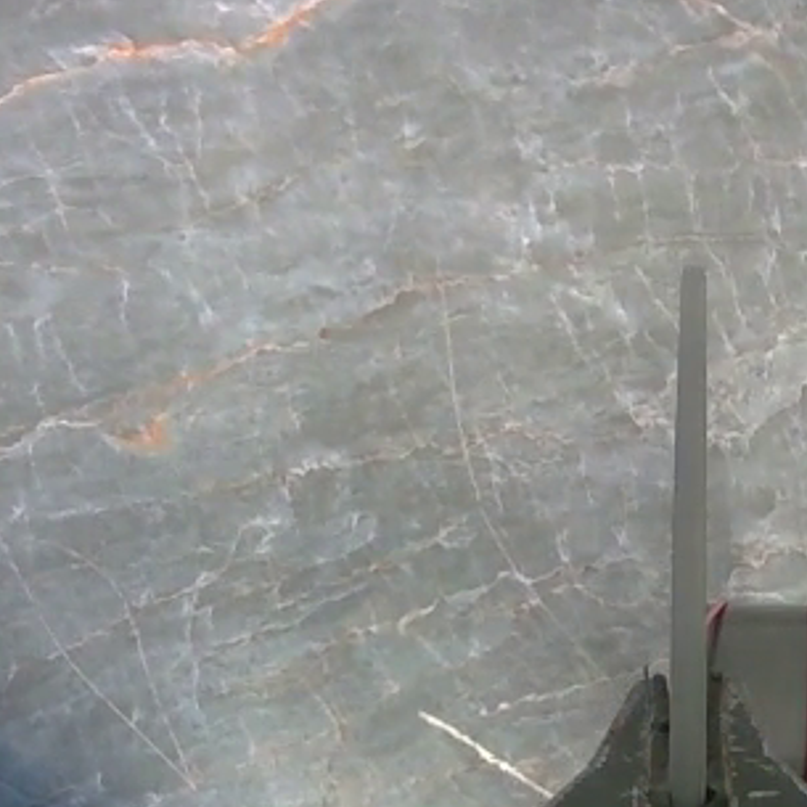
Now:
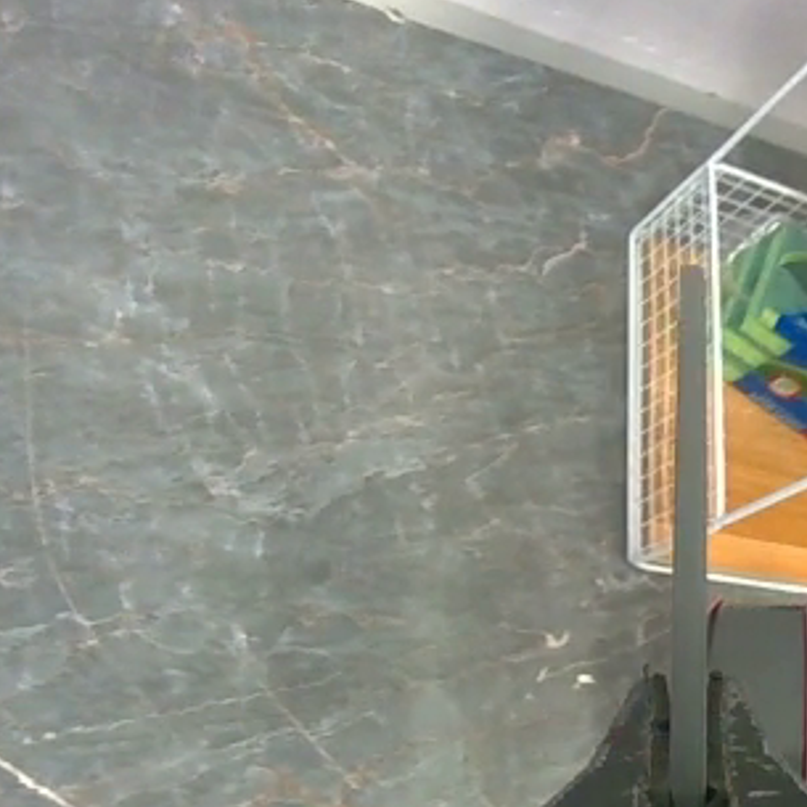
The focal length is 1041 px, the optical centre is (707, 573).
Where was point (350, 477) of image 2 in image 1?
[785, 389]
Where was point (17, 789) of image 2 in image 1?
[479, 765]
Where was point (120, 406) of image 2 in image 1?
[536, 340]
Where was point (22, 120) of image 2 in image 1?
[415, 53]
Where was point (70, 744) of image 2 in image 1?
[524, 714]
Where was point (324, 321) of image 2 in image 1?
[737, 212]
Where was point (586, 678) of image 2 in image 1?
out of view
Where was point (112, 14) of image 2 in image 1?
out of view
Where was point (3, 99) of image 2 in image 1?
[396, 35]
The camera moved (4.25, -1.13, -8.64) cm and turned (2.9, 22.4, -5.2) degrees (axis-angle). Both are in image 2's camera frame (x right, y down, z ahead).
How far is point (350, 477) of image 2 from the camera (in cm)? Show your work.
Same point in image 1: (785, 389)
Lens distortion: small
Corrected for the turn = (785, 389) rotated by (-2.9, -22.4, 5.2) degrees = (383, 425)
Shift in y = 425 - 477 = -52 px
Pixels from centre = 425 - 573 = -148 px
Depth = (focal length × move down - pixels from centre × move ahead) / shift = (1041 × (-1.13) - (-148) × (-8.64)) / (-52) = (-1176.33 - 1278.72) / (-52) = -2455.05 / (-52) = 47.2 cm
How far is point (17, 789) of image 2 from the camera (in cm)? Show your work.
Same point in image 1: (479, 765)
Lens distortion: too large to triangulate
Estimated depth ≈ 37.7 cm
